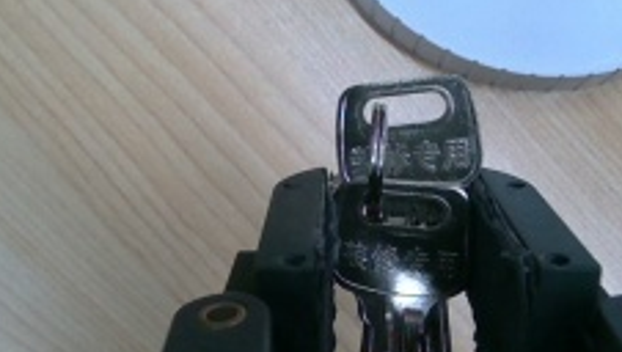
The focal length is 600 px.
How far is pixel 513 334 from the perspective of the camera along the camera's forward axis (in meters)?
0.078

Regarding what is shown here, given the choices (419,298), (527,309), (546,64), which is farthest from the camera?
(546,64)

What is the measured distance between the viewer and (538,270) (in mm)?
73

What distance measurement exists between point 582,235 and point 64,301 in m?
0.181

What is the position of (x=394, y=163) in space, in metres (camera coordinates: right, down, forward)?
(0.014, -0.002, 0.101)

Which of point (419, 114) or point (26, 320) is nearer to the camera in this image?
point (419, 114)

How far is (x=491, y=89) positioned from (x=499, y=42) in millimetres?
18

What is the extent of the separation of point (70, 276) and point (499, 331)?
6.60 inches

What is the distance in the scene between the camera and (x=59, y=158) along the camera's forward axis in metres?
0.215

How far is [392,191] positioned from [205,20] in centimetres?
14.4

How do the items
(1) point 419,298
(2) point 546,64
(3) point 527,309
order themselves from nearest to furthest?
(3) point 527,309, (1) point 419,298, (2) point 546,64

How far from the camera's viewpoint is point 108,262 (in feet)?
0.688

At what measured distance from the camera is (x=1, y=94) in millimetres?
219

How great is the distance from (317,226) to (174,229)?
5.26 inches

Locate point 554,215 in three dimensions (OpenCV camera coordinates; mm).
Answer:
(36, 6, 85)

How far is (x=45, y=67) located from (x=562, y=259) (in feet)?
0.653

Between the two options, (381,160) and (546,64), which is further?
(546,64)

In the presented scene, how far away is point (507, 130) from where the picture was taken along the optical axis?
211mm

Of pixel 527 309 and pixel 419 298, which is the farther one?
pixel 419 298

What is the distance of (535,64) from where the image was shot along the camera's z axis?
20.0 centimetres

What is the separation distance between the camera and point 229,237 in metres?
0.209

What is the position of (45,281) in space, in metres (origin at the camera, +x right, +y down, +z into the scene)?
(-0.090, 0.036, 0.210)

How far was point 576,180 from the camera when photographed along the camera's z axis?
0.208 metres
